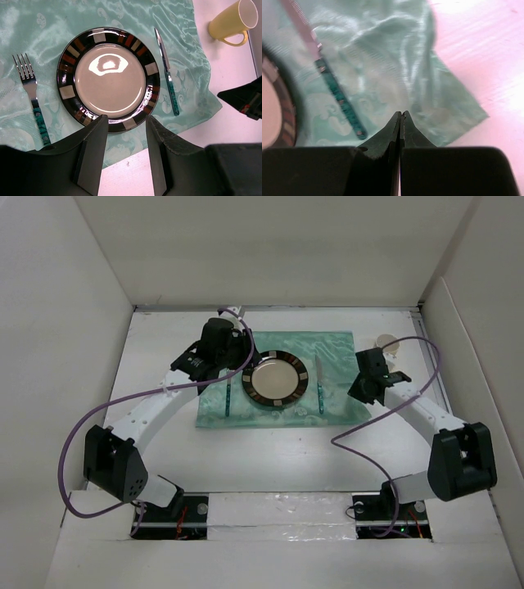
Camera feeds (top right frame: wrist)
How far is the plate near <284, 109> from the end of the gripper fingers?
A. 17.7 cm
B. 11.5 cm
A. 17.7 cm
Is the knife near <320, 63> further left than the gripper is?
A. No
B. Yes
B. Yes
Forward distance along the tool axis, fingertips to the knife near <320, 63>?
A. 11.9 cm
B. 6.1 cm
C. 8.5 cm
C. 8.5 cm
